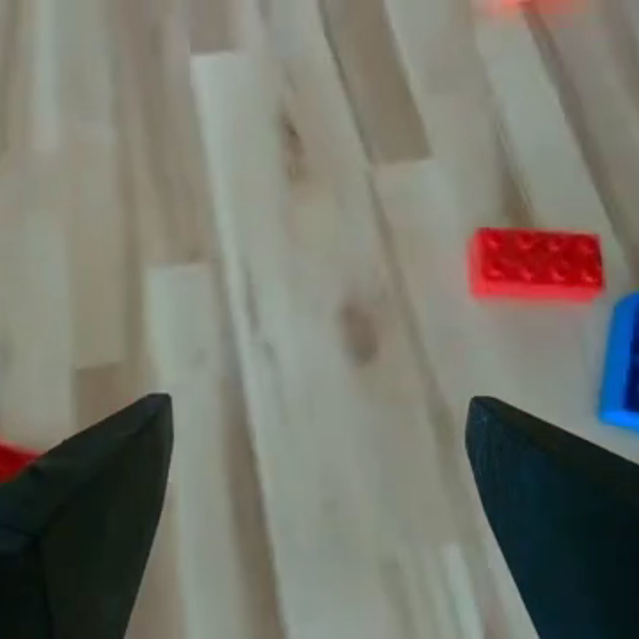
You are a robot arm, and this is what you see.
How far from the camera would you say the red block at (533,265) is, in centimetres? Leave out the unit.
29.2
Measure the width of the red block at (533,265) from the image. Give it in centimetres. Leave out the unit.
3.5
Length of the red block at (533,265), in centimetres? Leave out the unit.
6.5
